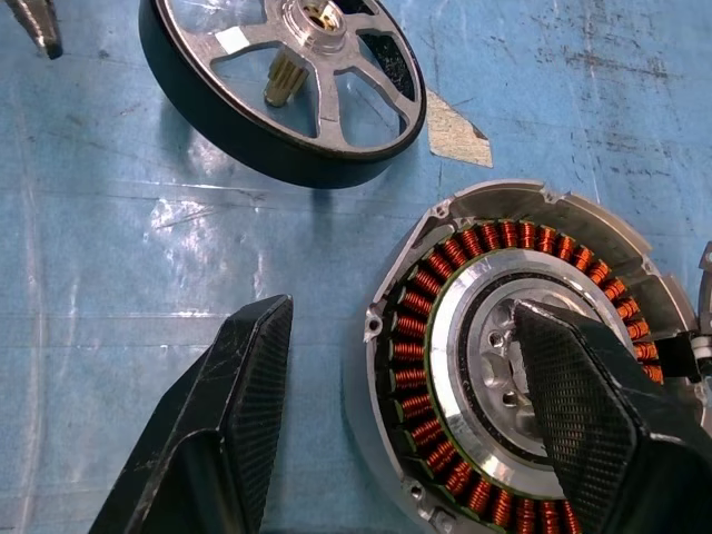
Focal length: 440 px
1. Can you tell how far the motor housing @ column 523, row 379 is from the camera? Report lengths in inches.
4.1 inches.
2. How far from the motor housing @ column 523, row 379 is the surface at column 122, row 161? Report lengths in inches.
4.7 inches.
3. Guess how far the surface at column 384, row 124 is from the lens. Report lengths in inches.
5.9 inches.
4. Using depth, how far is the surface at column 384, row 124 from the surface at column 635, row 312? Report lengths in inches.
3.8 inches.
